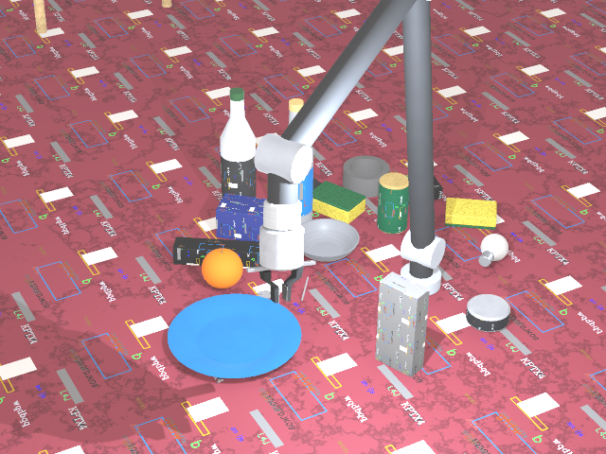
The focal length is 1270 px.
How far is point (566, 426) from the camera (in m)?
2.271
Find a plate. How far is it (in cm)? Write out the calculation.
Pixel: (234, 336)
Opposite edges: (168, 335), (300, 335)
Apparent size = 300 - 168 = 132 px
Real size ~ 25.4 cm
Depth = focal length * real size / apparent size = 1270 * 25.4 / 132 = 244.4 cm
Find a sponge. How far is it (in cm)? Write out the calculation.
Pixel: (471, 213)
Opposite edges: (446, 211), (496, 215)
Apparent size = sqrt((496 - 446)**2 + (215 - 211)**2) = 50 px
Real size ~ 10.9 cm
Depth = focal length * real size / apparent size = 1270 * 10.9 / 50 = 276.9 cm
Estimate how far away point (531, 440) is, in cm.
224.0
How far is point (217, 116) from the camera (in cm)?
318.3
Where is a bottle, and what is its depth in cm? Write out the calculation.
Pixel: (238, 150)
Opposite edges: (236, 87), (238, 194)
Apparent size = sqrt((238 - 236)**2 + (194 - 87)**2) = 107 px
Real size ~ 24.1 cm
Depth = focal length * real size / apparent size = 1270 * 24.1 / 107 = 286.0 cm
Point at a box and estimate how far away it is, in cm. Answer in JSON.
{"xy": [202, 247], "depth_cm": 264.3}
